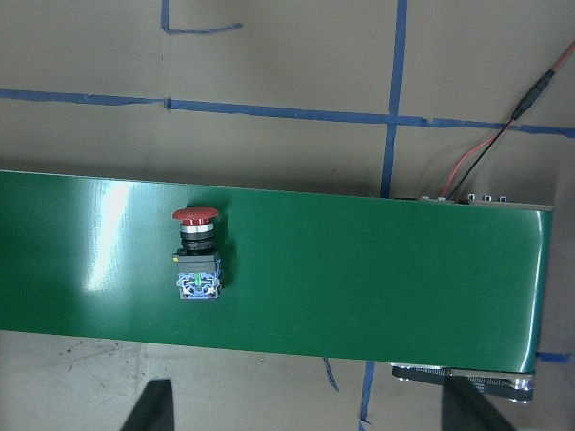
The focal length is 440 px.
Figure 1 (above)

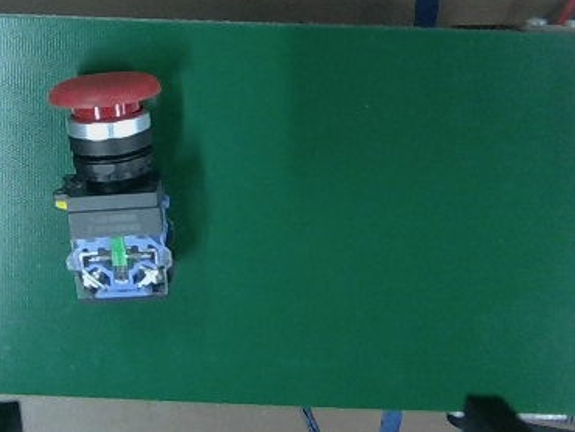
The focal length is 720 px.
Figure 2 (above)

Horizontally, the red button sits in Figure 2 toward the left.
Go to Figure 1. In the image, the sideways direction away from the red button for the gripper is right.
